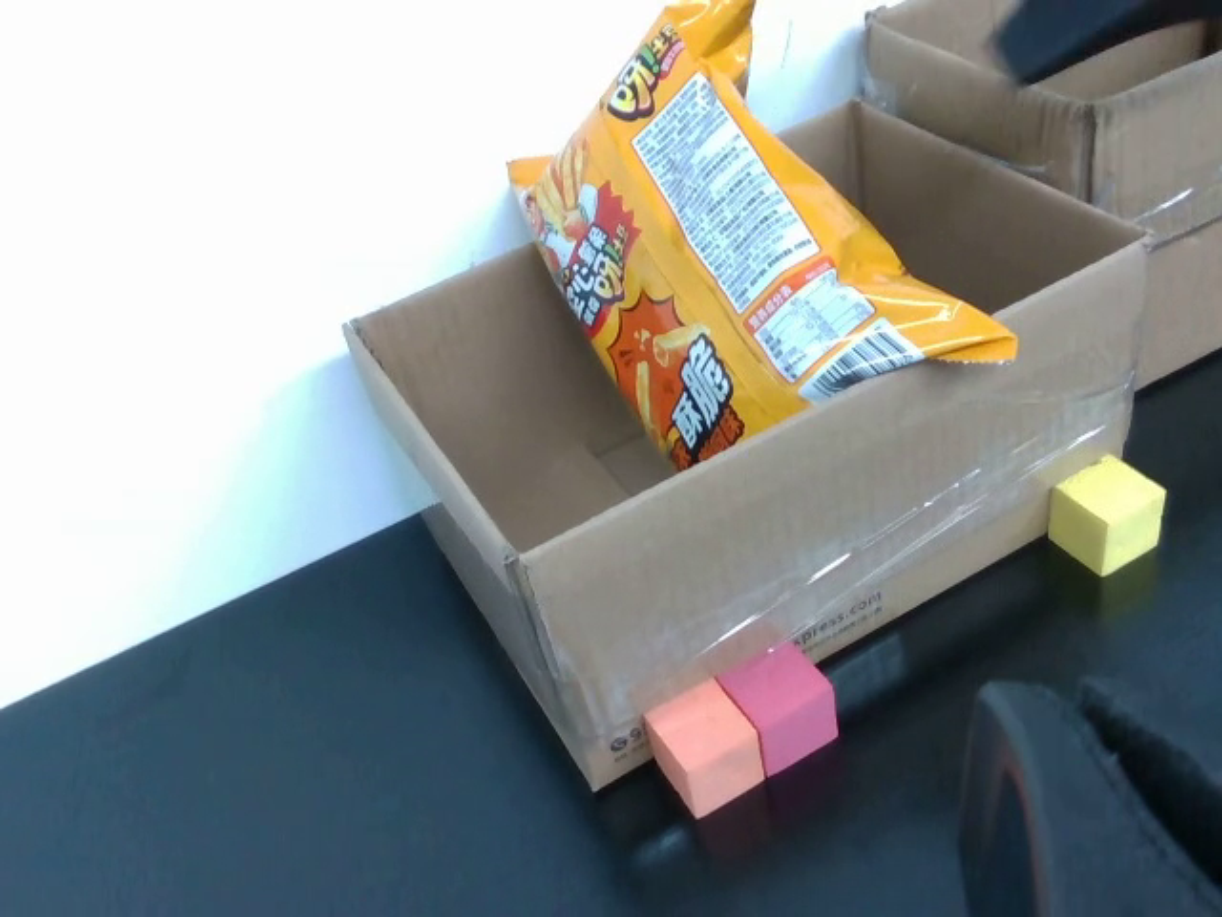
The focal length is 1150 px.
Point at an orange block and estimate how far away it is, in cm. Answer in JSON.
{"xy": [707, 746], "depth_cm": 48.1}
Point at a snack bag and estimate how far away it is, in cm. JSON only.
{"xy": [732, 291], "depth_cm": 50.1}
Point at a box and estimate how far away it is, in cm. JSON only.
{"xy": [625, 577], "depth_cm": 44.4}
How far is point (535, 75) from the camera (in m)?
0.591
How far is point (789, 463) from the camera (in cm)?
45.5
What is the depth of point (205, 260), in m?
0.563
